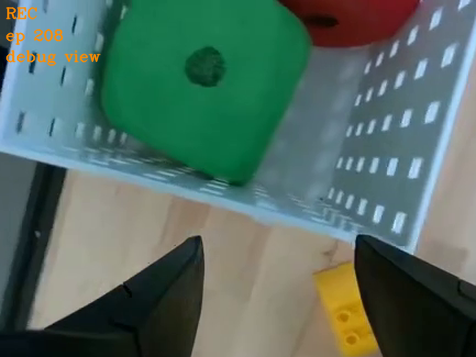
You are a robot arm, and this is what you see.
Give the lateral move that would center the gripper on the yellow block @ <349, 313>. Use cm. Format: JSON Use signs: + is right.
{"right_cm": 5.0}
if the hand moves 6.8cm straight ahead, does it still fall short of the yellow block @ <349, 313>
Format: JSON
{"result": true}
